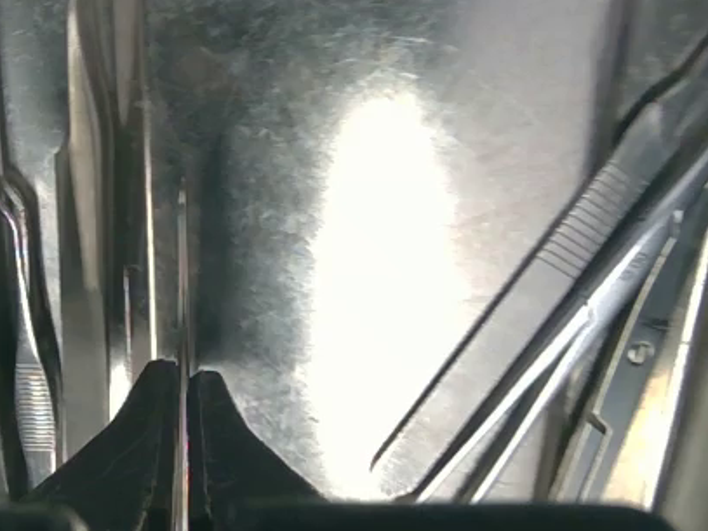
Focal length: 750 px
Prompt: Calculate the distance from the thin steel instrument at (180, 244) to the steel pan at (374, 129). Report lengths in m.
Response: The estimated distance from the steel pan at (374, 129) to the thin steel instrument at (180, 244) is 0.044m.

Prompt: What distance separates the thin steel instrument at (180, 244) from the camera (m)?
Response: The thin steel instrument at (180, 244) sits 0.147m from the camera.

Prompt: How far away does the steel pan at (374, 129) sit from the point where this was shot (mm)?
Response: The steel pan at (374, 129) is at a depth of 148mm.

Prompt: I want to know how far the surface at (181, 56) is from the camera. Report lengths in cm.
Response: In camera coordinates, the surface at (181, 56) has a depth of 13.7cm.

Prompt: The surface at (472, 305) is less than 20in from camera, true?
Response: Yes

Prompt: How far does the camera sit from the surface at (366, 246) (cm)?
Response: In camera coordinates, the surface at (366, 246) has a depth of 15.6cm.

